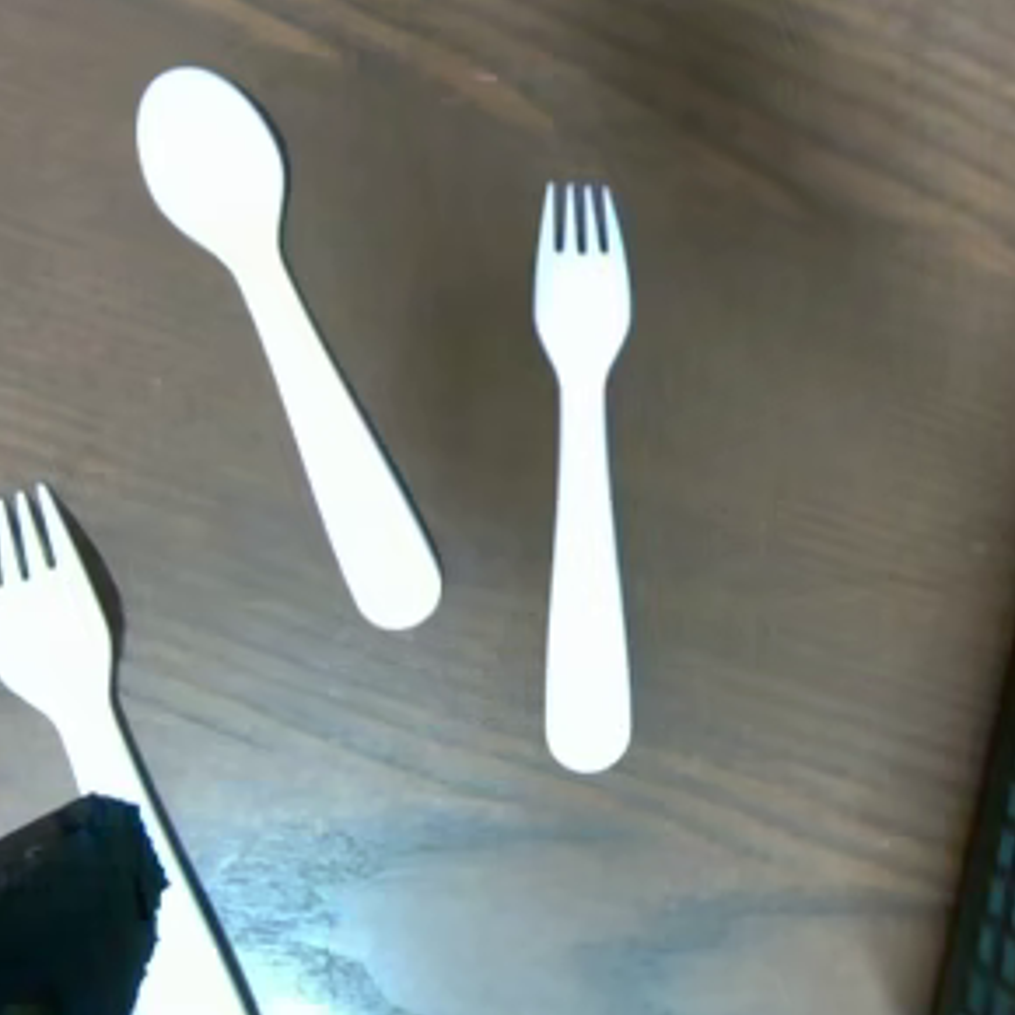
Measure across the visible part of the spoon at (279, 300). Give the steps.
Actual size ≈ 16.0 cm
Edge pixels: (168, 74), (433, 610)
Apparent size = √((433 − 168)² + (610 − 74)²) = 598 px
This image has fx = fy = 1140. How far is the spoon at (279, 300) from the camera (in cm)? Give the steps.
Depth = focal length × actual size / apparent size = 1140 × 16.0 / 598 = 30.5 cm
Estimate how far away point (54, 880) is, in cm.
8.5
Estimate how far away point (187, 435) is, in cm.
29.2
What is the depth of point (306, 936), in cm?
28.2
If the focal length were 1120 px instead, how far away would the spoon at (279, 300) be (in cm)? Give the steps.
Depth = focal length × actual size / apparent size = 1120 × 16.0 / 598 = 30.0 cm
